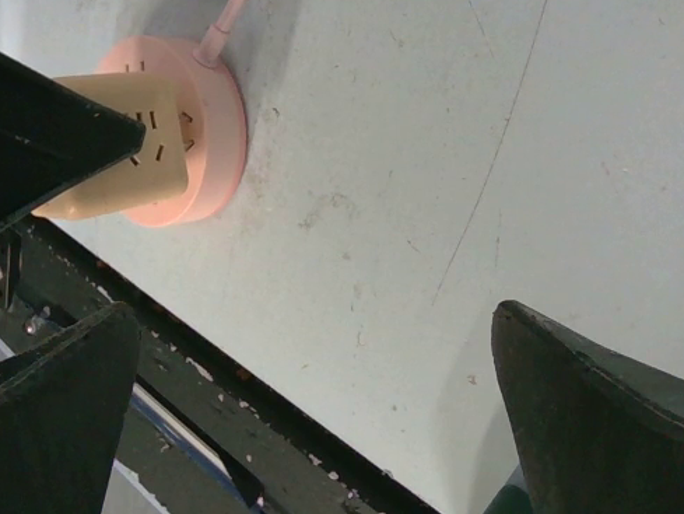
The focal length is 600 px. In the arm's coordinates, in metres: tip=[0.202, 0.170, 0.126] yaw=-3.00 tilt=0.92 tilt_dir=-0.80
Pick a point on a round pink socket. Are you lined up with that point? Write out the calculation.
Round pink socket: at (143, 53)
Going straight down, the gripper lands at: (500, 237)
Gap right in the image: about -0.175 m
Gap up in the image: about 0.083 m
Image right, in the arm's axes = (cos(yaw), sin(yaw)) = (cos(-3.00), sin(-3.00)) = (-0.990, -0.141)
Image up, in the arm's axes = (-sin(yaw), cos(yaw)) = (0.141, -0.990)
Move = gap right * image right + gap up * image up = -0.175 * (-0.990, -0.141) + 0.083 * (0.141, -0.990) = (0.185, -0.057) m
Target = tip + move = (0.202, 0.170) + (0.185, -0.057) = (0.387, 0.113) m
Distance to move = sqrt(0.185^2 + (-0.057)^2) = 0.194 m
Lined up (within 0.02 m)? 0.194 >= 0.02, so no
